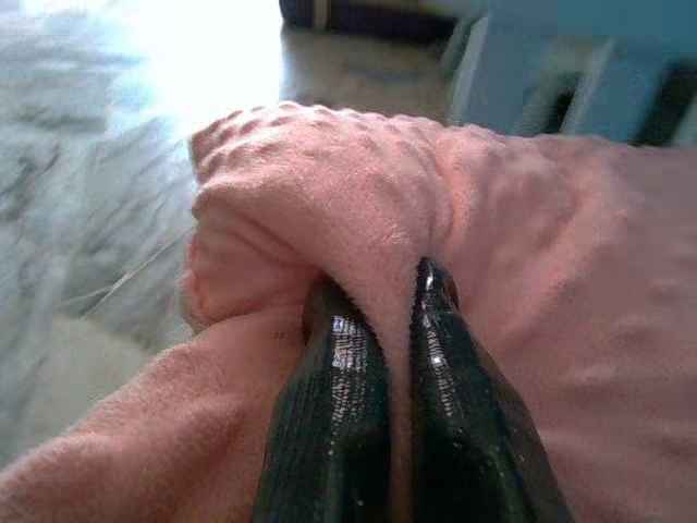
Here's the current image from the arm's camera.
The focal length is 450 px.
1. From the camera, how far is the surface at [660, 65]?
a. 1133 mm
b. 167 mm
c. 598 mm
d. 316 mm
d
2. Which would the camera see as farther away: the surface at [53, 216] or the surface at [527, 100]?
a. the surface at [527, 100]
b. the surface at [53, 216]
b
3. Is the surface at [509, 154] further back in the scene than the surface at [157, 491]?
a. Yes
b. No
a
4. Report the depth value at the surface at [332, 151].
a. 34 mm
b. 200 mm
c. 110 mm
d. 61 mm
c
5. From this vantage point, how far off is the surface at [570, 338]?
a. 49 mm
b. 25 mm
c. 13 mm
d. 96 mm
d
